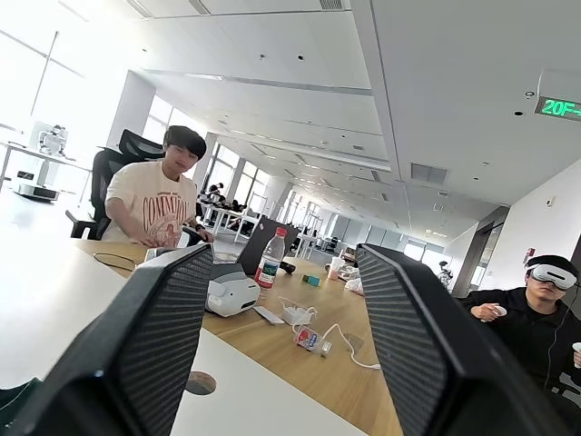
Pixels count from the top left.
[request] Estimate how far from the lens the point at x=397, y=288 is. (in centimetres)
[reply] Approximately 7.0 cm.
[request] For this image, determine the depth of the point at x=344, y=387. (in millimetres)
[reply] It's roughly 519 mm from the lens.
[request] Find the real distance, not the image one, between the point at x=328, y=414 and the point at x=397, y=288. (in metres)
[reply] approx 0.436 m
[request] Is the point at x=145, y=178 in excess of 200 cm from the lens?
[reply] No.
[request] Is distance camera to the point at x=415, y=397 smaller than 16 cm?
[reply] Yes.
